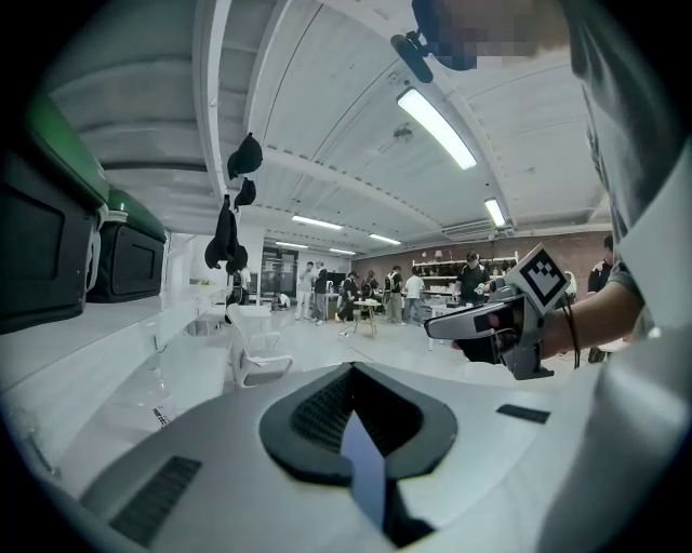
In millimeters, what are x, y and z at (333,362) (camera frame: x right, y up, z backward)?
(-207, -1140, -2215)

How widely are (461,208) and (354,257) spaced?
12.200 ft

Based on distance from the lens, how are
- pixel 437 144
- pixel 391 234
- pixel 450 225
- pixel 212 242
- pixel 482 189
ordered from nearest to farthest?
pixel 212 242 < pixel 437 144 < pixel 482 189 < pixel 450 225 < pixel 391 234

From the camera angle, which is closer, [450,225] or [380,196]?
[380,196]

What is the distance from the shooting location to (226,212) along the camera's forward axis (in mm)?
520

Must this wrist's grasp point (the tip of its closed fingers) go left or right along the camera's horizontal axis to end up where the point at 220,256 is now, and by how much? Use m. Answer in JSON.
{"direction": "left", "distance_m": 0.477}

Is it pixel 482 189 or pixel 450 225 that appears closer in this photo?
pixel 482 189

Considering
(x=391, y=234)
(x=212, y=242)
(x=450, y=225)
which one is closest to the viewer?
(x=212, y=242)

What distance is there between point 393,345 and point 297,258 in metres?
4.059

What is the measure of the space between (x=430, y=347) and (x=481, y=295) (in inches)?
50.05

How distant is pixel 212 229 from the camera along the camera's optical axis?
95.4cm

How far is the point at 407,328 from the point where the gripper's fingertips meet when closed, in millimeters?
4485

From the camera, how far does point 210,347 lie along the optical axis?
91.3 centimetres

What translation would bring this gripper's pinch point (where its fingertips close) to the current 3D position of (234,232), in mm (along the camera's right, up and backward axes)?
(-464, 256, -455)

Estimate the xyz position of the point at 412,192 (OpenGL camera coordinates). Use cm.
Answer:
(125.0, 175.8, -282.6)

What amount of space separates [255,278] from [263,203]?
7.667 feet

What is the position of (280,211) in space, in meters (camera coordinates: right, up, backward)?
(-1.768, 1.896, -3.926)

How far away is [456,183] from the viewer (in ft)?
7.471

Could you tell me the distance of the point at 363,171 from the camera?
2348 millimetres

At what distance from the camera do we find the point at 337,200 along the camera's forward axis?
3.354 metres

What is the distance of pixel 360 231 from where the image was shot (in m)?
4.892

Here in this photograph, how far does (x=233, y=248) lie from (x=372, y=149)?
227.1 centimetres

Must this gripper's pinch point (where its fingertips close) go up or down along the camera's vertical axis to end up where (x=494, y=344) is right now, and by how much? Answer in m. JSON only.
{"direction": "down", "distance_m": 0.027}

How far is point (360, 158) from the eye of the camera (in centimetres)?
205.6

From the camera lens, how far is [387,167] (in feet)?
7.292

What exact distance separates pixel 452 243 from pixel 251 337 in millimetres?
5322

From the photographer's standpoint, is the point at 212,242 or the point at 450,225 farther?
the point at 450,225
